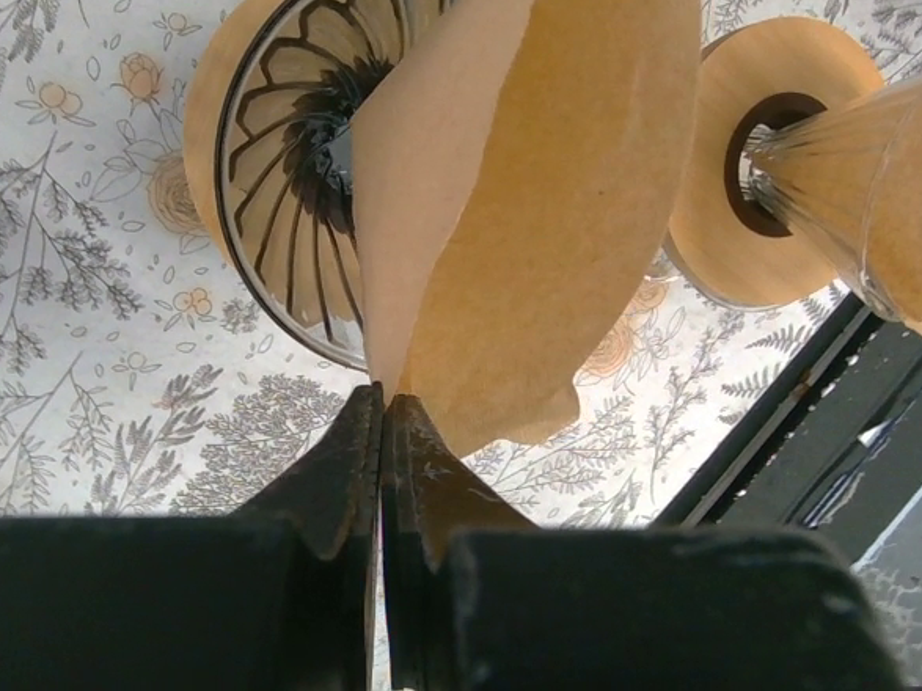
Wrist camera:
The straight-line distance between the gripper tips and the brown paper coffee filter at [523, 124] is seven centimetres.
